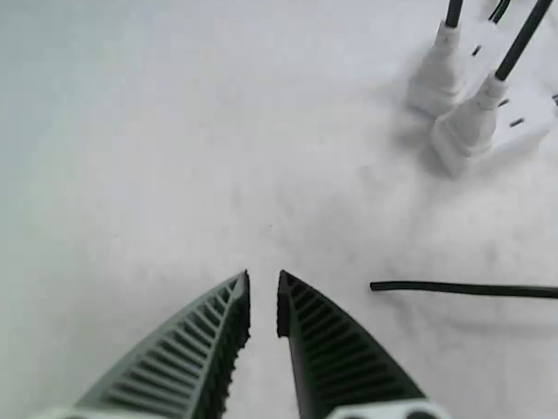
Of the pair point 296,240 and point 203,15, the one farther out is point 203,15.
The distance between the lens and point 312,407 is 9 cm.
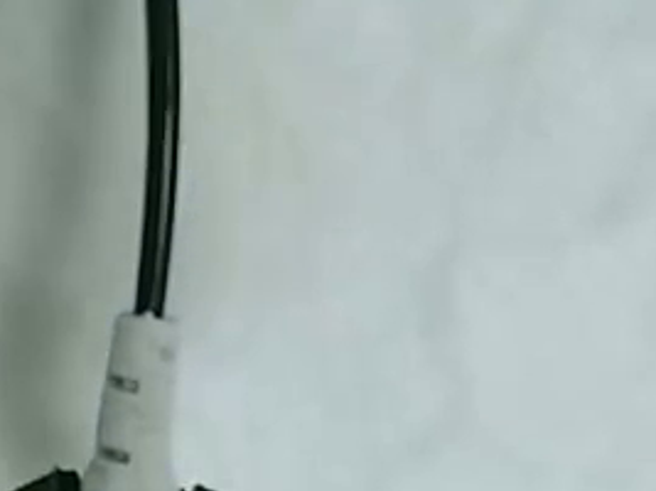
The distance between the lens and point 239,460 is 14 cm.
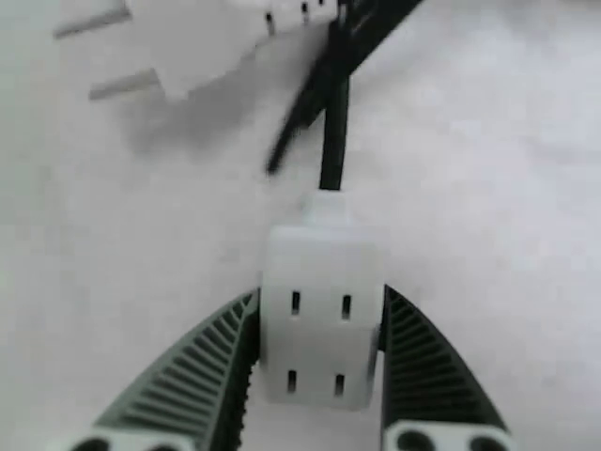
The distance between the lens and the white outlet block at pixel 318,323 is 10 cm.
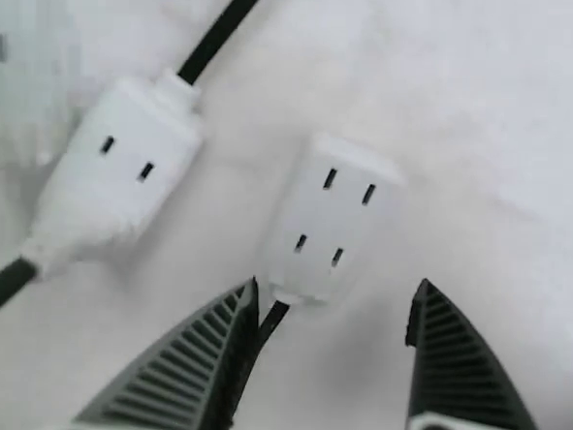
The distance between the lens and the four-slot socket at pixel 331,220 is 14 cm.
